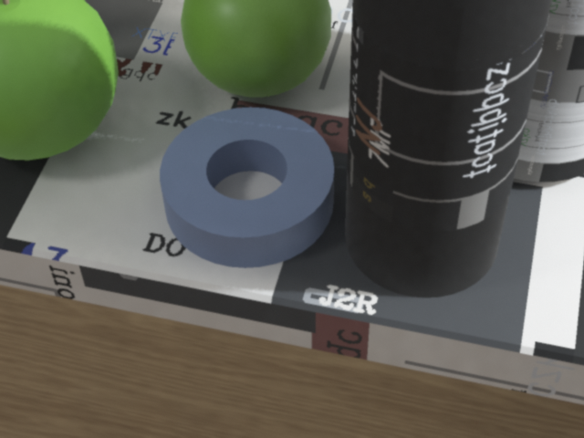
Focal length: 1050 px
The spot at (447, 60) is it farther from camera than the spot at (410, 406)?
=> no
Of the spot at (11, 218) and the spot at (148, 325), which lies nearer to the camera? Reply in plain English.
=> The spot at (11, 218) is closer to the camera.
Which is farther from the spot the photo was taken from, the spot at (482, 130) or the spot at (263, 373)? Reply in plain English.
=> The spot at (263, 373) is the more distant one.
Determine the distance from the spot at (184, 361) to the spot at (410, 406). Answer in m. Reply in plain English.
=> Close to 0.32 meters.
